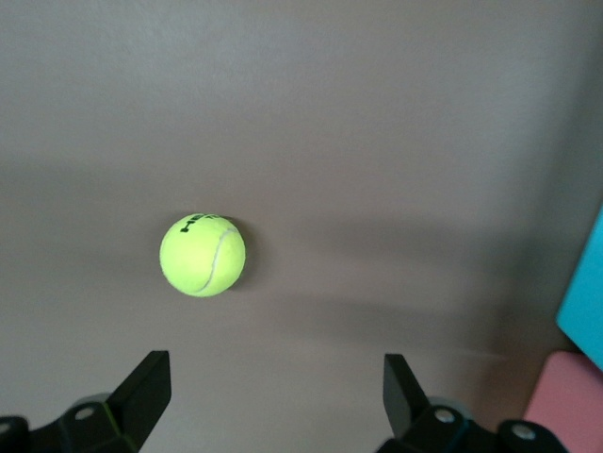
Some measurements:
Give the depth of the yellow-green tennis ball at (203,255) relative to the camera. 259 mm
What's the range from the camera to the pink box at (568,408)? 320 mm
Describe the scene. A yellow-green tennis ball sits on a smooth grey surface, left of centre. Two black gripper fingers reach in from the bottom edge. Parts of a blue object and a pink object show at the right edge.
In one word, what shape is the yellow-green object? Sphere
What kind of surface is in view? A smooth, plain grey surface
